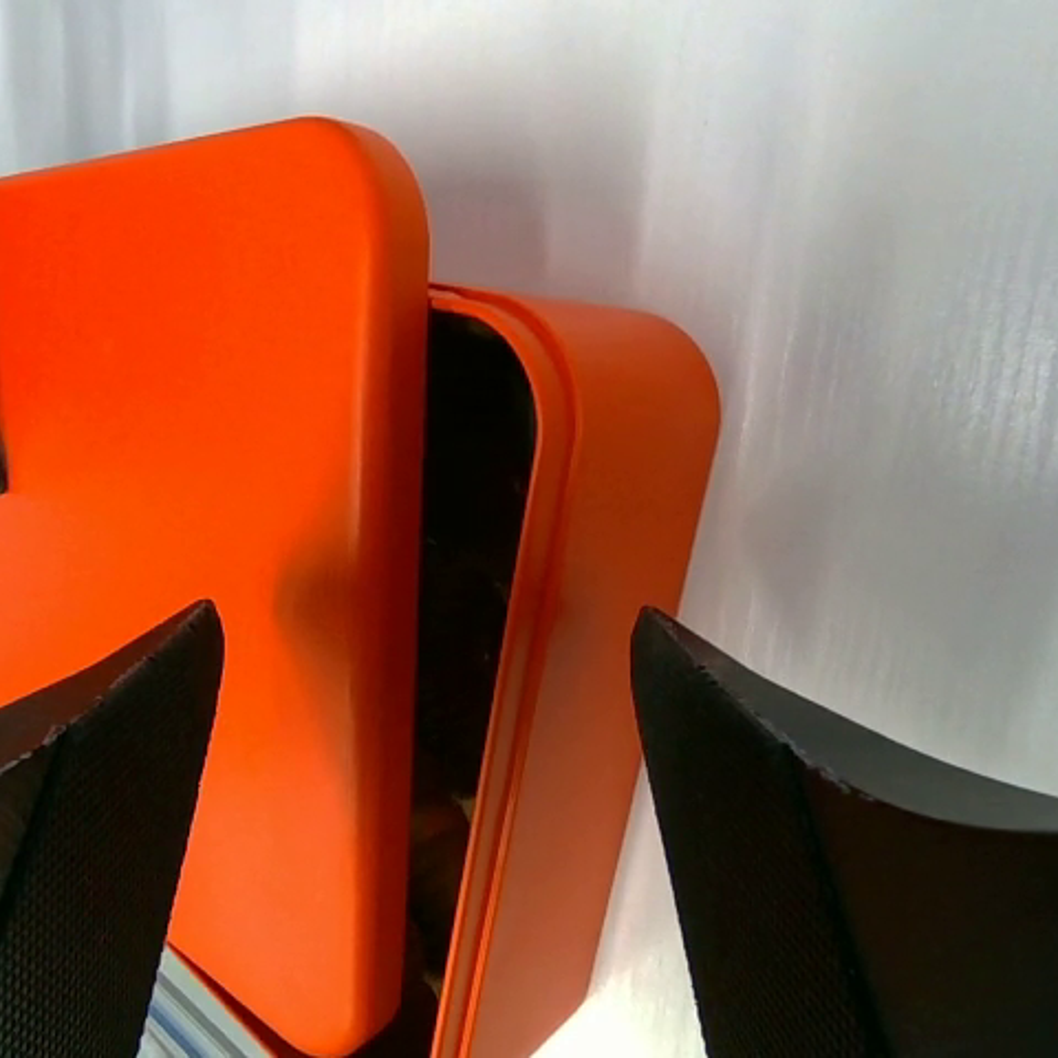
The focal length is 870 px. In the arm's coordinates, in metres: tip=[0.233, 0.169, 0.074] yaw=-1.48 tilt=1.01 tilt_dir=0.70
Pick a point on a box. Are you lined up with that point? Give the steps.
Box: at (613, 552)
Spot straight below the gripper: (423, 632)
Gap right in the picture ≈ 0.022 m
Gap up in the picture ≈ 0.014 m
Picture right, in the arm's axes = (cos(yaw), sin(yaw)) = (cos(-1.48), sin(-1.48)) = (0.091, -0.996)
Picture up, in the arm's axes = (-sin(yaw), cos(yaw)) = (0.996, 0.091)
Move = gap right · picture right + gap up · picture up = 0.022 · (0.091, -0.996) + 0.014 · (0.996, 0.091) = (0.016, -0.021) m
Target = tip + move = (0.233, 0.169) + (0.016, -0.021) = (0.249, 0.148) m
Length of the move = √(0.016² + (-0.021)²) = 0.026 m
Lined up (within 0.02 m)? 0.026 ≥ 0.02, so no
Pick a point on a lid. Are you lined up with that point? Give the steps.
Lid: at (173, 486)
Spot straight below the gripper: (423, 632)
Gap right in the picture ≈ -0.062 m
Gap up in the picture ≈ 0.024 m
Picture right, in the arm's axes = (cos(yaw), sin(yaw)) = (cos(-1.48), sin(-1.48)) = (0.091, -0.996)
Picture up, in the arm's axes = (-sin(yaw), cos(yaw)) = (0.996, 0.091)
Move = gap right · picture right + gap up · picture up = -0.062 · (0.091, -0.996) + 0.024 · (0.996, 0.091) = (0.018, 0.064) m
Target = tip + move = (0.233, 0.169) + (0.018, 0.064) = (0.251, 0.233) m
Length of the move = √(0.018² + 0.064²) = 0.066 m
Lined up (within 0.02 m)? 0.066 ≥ 0.02, so no
